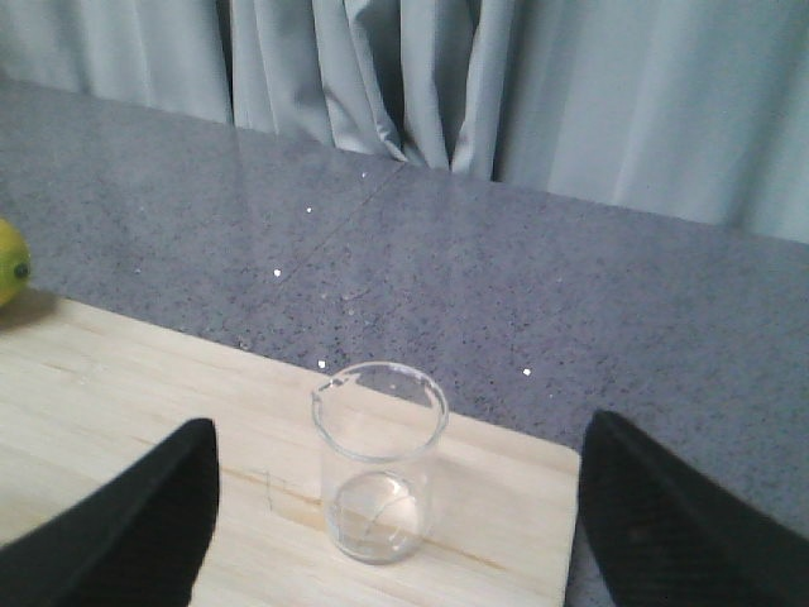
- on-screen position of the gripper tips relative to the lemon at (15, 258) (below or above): below
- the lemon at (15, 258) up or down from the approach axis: down
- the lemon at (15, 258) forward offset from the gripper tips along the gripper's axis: 0.217 m
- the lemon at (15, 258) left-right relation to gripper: left
